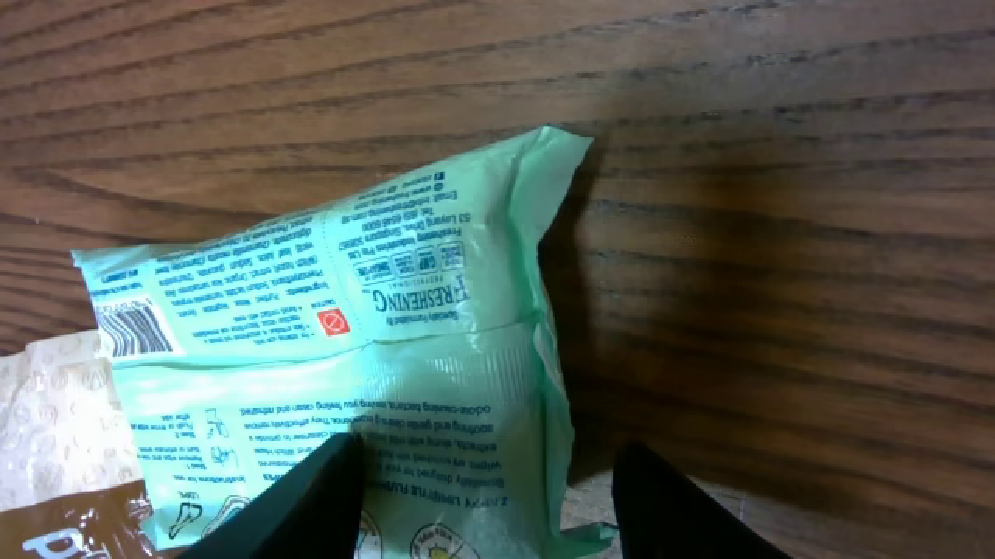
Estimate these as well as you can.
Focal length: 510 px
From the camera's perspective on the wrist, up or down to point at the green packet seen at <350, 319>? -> Up.
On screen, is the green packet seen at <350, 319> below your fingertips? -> No.
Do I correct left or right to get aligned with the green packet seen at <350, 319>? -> Left.
